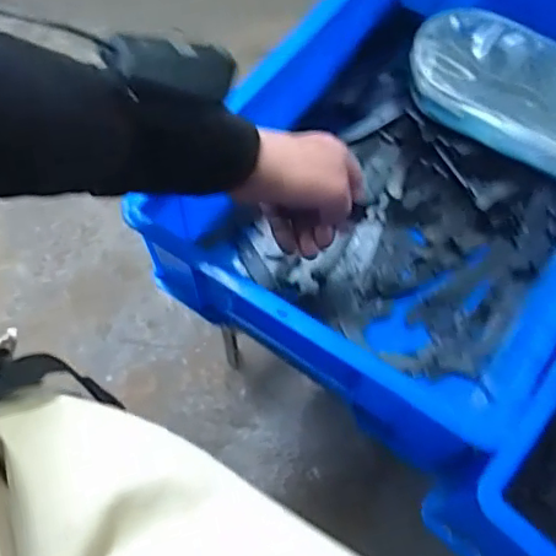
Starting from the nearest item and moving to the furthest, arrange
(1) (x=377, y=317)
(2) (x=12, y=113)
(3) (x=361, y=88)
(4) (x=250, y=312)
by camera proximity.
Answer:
(2) (x=12, y=113) → (4) (x=250, y=312) → (1) (x=377, y=317) → (3) (x=361, y=88)

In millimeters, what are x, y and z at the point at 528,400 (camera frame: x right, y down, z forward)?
(161, 79, 450)

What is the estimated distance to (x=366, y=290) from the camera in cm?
60.6

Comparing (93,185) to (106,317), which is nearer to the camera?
(93,185)

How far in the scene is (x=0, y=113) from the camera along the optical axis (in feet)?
1.04

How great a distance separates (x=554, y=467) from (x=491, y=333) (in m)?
0.12

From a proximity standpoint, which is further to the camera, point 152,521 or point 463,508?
point 463,508

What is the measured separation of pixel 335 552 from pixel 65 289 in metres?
1.01

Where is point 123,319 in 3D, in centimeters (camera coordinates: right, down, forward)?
(-28.7, 7.7, 127.6)

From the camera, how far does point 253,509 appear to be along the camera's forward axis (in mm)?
384

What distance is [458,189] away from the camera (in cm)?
64.5

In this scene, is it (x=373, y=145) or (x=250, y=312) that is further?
(x=373, y=145)

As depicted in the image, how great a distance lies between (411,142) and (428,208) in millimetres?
67

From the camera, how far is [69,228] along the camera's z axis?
1.33 meters

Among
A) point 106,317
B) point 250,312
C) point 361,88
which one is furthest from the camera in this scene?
point 106,317

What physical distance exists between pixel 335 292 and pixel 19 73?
13.81 inches

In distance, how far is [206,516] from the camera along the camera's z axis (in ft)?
1.21

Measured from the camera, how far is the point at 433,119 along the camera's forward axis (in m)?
0.64

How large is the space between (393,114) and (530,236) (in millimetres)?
170

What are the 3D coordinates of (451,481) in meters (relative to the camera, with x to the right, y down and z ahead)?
(0.125, 0.147, 0.507)

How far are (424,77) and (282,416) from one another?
2.389ft

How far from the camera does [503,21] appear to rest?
62.3 centimetres

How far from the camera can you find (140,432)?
0.37m
